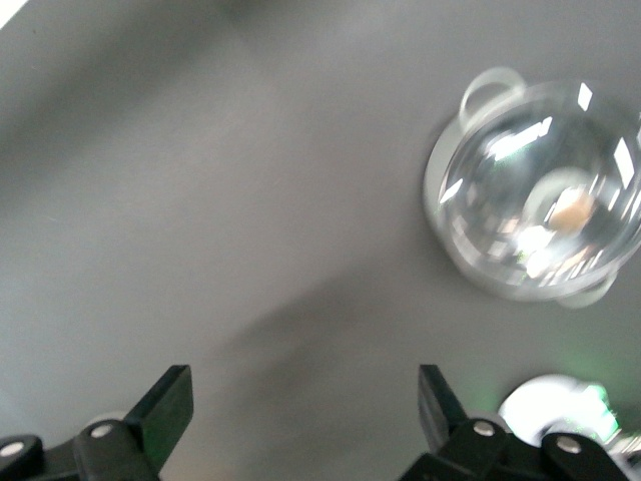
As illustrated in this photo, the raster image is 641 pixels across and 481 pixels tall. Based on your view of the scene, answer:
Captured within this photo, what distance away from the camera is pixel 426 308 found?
0.638 metres

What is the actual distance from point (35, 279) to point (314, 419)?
57.7 centimetres

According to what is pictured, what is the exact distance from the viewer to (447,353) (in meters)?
0.663

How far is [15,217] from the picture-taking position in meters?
0.661

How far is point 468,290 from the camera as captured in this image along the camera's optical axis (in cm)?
62.0

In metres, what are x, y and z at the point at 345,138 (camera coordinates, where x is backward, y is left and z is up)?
(-0.562, -0.032, 0.150)

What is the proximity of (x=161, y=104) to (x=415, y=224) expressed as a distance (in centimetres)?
42.1

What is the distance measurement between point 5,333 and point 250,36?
2.381 ft

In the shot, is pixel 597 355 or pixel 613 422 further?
pixel 597 355

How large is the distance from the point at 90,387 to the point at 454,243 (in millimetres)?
754

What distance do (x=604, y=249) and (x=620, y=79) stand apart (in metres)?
0.235

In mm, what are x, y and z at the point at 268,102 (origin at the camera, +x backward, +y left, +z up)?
(-556, 78, 200)

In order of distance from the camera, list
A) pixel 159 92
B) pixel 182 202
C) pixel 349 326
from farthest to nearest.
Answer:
pixel 349 326 > pixel 182 202 > pixel 159 92

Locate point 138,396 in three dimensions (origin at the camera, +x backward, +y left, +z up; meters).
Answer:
(-0.764, 0.366, -0.307)

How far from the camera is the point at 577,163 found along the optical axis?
0.488 m

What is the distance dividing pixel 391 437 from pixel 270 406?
0.236 m

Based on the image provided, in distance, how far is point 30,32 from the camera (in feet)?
1.831

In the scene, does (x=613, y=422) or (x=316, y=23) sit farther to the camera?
(x=613, y=422)

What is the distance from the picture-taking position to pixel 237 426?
0.761 m

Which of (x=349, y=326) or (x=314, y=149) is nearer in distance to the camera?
(x=314, y=149)

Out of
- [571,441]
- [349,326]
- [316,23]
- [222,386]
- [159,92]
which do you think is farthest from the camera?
[222,386]

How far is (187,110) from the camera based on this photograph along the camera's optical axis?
572mm

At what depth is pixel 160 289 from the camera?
2.225ft
